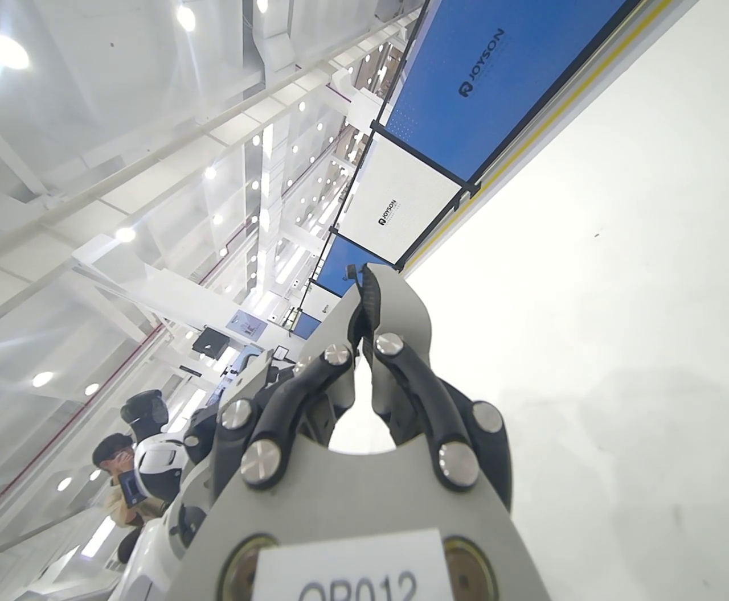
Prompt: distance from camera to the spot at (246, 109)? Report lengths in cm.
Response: 618.8 cm.

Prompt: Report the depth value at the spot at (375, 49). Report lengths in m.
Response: 8.270 m.

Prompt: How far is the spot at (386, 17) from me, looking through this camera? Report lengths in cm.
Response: 827.1 cm.

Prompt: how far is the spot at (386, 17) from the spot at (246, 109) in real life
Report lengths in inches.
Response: 238.6 in.

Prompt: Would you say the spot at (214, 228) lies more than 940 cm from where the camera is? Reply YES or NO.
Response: NO.

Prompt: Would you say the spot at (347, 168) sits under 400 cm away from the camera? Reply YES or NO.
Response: NO.

